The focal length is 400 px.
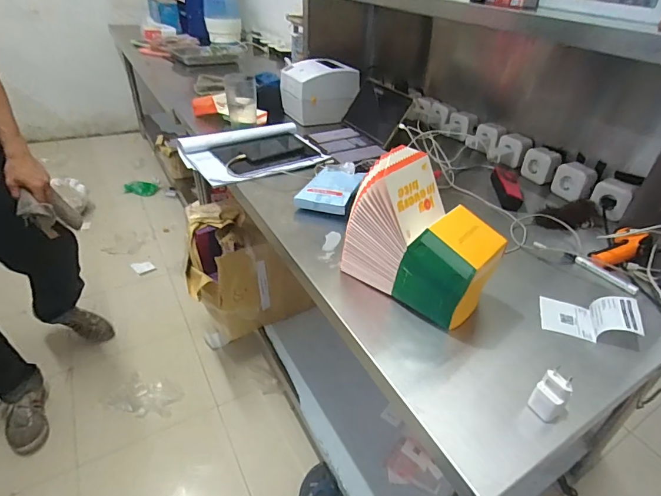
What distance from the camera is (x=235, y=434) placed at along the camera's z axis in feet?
4.325

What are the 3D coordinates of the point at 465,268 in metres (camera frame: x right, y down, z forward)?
(0.182, 0.028, 0.519)

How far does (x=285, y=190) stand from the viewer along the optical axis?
0.954 metres

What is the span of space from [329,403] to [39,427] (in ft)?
2.883

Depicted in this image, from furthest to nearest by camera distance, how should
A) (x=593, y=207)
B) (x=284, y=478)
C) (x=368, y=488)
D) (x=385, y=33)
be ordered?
(x=385, y=33) > (x=284, y=478) > (x=368, y=488) > (x=593, y=207)

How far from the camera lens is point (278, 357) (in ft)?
4.551

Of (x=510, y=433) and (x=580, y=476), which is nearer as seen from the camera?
(x=510, y=433)

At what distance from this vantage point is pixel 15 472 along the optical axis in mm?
1237

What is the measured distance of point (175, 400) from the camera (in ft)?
4.635

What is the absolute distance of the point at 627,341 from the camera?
22.89 inches

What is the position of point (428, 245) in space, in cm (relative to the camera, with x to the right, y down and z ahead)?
(13.8, -0.4, 54.9)

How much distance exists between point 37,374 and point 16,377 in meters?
0.090

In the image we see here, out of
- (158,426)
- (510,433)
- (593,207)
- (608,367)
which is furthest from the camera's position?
(158,426)

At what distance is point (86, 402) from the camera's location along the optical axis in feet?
4.544

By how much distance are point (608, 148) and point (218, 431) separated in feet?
4.820

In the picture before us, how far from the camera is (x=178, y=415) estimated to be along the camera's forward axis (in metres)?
1.379

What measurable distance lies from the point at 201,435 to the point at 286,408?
27.2cm

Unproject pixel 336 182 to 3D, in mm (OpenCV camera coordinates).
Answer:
(16, -148, 910)

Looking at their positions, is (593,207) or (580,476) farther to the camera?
(580,476)

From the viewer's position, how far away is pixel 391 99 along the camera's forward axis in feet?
4.278

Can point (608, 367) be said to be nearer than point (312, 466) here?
Yes

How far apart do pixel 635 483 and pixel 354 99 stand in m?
1.527

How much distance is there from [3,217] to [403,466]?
128.1 centimetres
